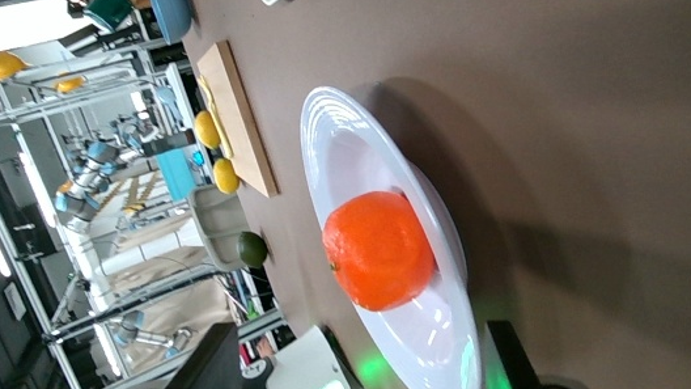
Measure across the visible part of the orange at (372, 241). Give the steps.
Physical size: about 6.9 cm
Edge pixels: (352, 199), (403, 302)
Size in the image = sqrt((403 - 352)^2 + (302 - 199)^2) = 115 px
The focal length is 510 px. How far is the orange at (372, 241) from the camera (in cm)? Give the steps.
Depth = focal length * physical size / size in the image = 510 * 6.9 / 115 = 30.6 cm
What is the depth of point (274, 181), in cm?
76.1
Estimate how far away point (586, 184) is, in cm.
18.6
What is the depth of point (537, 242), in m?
0.225
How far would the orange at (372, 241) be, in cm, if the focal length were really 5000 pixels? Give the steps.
Depth = focal length * physical size / size in the image = 5000 * 6.9 / 115 = 300.0 cm
